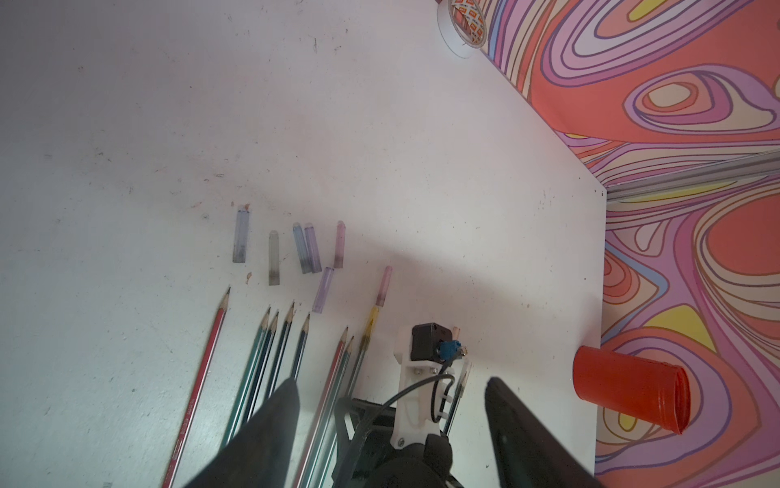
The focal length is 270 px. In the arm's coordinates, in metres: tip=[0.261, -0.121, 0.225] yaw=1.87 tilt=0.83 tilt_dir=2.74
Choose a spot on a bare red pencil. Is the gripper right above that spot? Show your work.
Bare red pencil: pixel (223, 306)
Going straight down, the gripper lands at: (268, 320)
Offset right in the image ≈ -0.038 m
Offset up in the image ≈ 0.015 m
Image right, in the arm's axes = (cos(yaw), sin(yaw)) = (cos(1.87), sin(1.87)) = (-0.295, 0.956)
Image up, in the arm's axes = (-sin(yaw), cos(yaw)) = (-0.956, -0.295)
Move = offset right × image right + offset up × image up = -0.038 × (-0.295, 0.956) + 0.015 × (-0.956, -0.295) = (-0.003, -0.041) m
New position = tip + move = (0.261, -0.121) + (-0.003, -0.041) = (0.258, -0.162) m
Distance to move = √((-0.003)² + (-0.041)²) = 0.041 m
Lined up (within 0.02 m)? 0.041 ≥ 0.02, so no
